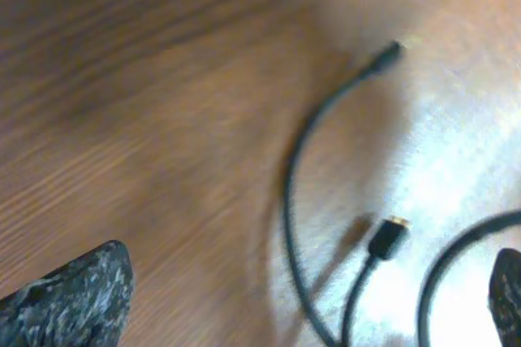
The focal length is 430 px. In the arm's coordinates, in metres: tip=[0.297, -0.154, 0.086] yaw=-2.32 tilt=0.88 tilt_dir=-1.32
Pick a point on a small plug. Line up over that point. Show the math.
Small plug: at (389, 236)
Going straight down, the gripper lands at: (180, 246)
Error right in the picture ≈ 0.114 m
Error up in the picture ≈ 0.004 m
Picture right, in the arm's axes = (cos(yaw), sin(yaw)) = (cos(-2.32), sin(-2.32)) = (-0.681, -0.732)
Picture up, in the arm's axes = (-sin(yaw), cos(yaw)) = (0.732, -0.681)
Move = error right * picture right + error up * picture up = 0.114 * (-0.681, -0.732) + 0.004 * (0.732, -0.681) = (-0.075, -0.086) m
Goal = tip + move = (0.297, -0.154) + (-0.075, -0.086) = (0.222, -0.240) m
Distance to move = sqrt((-0.075)^2 + (-0.086)^2) = 0.114 m
Lined up to begin with (within 0.02 m)? 0.114 >= 0.02, so no
